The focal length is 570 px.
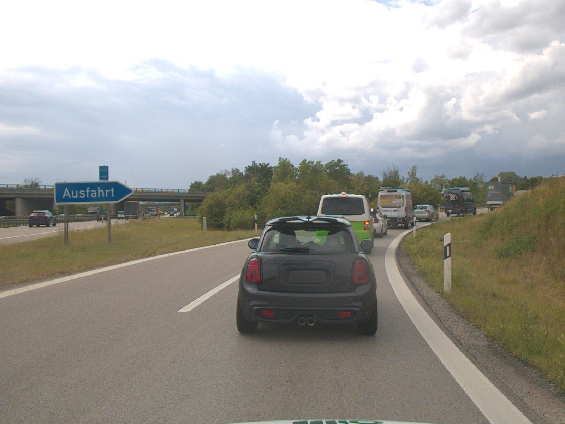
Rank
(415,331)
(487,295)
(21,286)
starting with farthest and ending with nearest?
(21,286) > (487,295) > (415,331)

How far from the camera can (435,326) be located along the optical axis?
25.5 feet

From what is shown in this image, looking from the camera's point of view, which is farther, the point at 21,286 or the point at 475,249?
the point at 475,249

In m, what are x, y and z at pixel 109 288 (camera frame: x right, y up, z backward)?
(-3.26, -1.38, -10.94)

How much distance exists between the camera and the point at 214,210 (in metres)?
59.0

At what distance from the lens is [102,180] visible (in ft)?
87.5

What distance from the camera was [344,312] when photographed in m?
6.49

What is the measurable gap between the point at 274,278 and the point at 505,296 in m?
5.24

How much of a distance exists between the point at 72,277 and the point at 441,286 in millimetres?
7747

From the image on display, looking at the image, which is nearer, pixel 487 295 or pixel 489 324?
pixel 489 324

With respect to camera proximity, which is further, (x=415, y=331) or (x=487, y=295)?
(x=487, y=295)

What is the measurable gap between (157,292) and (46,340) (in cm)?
376

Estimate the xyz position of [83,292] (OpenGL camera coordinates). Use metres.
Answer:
(-3.59, -1.38, -10.50)

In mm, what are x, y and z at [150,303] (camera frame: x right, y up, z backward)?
(-2112, -1400, -9280)

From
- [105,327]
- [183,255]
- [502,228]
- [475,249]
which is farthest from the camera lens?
[502,228]

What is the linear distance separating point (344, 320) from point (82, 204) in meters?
22.3

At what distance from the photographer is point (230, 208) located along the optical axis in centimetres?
5457

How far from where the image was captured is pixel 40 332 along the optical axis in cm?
717

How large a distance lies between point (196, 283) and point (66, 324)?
4.23 metres

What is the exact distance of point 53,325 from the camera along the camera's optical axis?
768 centimetres

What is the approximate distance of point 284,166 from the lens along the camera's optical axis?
71.7 meters

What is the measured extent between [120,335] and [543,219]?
16851 millimetres

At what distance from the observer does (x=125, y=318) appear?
8165mm
